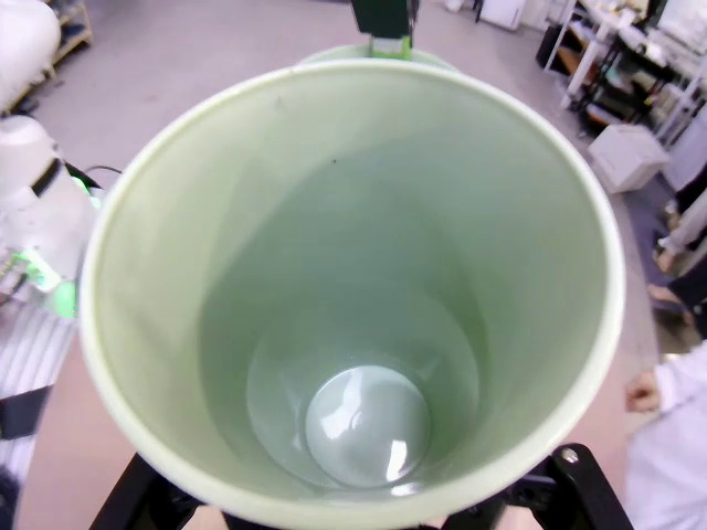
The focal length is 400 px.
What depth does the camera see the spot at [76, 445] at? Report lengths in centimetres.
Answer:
~27.6 centimetres
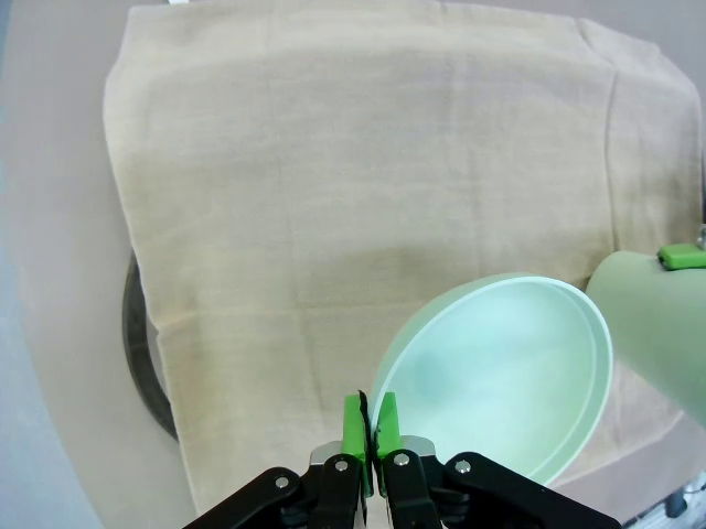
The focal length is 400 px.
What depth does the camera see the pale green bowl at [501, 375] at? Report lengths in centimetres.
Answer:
~16.6 centimetres
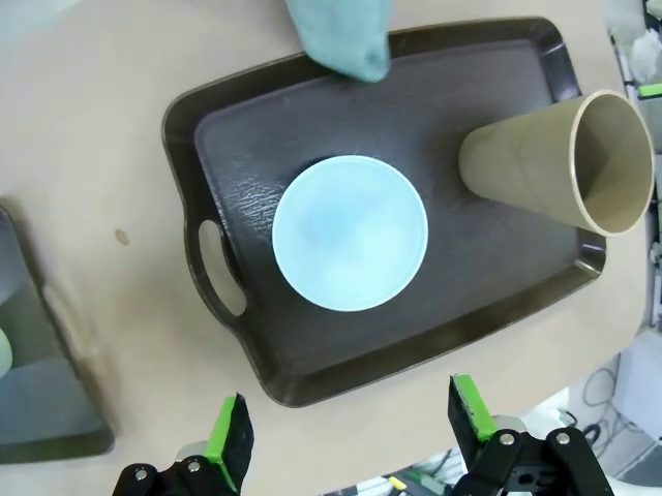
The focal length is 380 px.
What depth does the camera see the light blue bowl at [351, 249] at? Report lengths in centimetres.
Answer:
~28.3 centimetres
